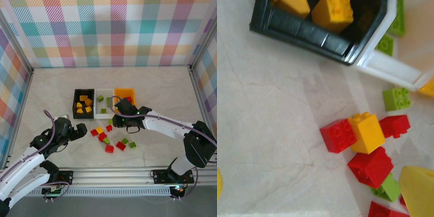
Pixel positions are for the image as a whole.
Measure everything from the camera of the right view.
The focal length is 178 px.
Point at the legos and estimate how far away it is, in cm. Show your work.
Location: (367, 133)
Opposite edges: (365, 112), (368, 153)
Apparent size = √((368 - 365)² + (153 - 112)²) = 41 px
Actual size ≈ 4.9 cm
Depth = focal length × actual size / apparent size = 178 × 4.9 / 41 = 21.3 cm
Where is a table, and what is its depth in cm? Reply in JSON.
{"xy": [234, 113], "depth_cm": 17.8}
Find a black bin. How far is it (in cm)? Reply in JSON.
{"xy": [303, 32], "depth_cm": 17.9}
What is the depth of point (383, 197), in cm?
22.5
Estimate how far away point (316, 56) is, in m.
0.226
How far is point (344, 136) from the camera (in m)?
0.207
